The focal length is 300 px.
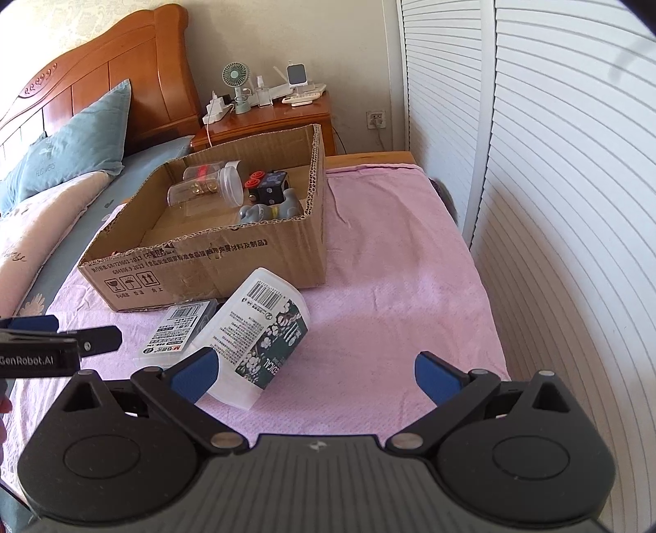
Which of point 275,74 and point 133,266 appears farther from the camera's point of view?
point 275,74

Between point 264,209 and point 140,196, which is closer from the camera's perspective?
point 264,209

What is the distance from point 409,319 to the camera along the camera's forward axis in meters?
0.233

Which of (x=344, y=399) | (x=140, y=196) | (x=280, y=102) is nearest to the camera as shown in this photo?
(x=344, y=399)

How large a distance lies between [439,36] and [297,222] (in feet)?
2.594

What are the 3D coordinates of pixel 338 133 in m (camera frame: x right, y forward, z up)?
(0.096, 1.252, 0.664)

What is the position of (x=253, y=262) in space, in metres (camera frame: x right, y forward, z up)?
(-0.051, 0.240, 0.015)

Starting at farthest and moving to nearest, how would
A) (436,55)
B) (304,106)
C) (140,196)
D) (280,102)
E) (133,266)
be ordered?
(280,102)
(304,106)
(436,55)
(140,196)
(133,266)

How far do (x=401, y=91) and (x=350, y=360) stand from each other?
1.259 meters

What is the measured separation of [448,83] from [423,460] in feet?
2.897

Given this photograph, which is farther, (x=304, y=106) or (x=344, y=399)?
(x=304, y=106)

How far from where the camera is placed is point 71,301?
330mm

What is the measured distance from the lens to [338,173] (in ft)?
1.366

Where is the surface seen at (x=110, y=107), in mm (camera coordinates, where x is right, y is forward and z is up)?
(-790, 821, 665)

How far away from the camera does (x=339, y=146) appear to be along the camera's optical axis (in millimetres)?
1295

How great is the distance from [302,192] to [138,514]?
36.6 centimetres

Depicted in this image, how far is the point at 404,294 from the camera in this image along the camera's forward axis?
0.824 feet

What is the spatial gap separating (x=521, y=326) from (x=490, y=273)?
154 millimetres

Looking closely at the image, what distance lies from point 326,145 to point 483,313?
0.840m

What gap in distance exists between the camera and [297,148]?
407 millimetres

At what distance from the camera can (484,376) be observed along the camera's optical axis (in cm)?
8.0

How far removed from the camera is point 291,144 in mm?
403

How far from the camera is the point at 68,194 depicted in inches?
26.41
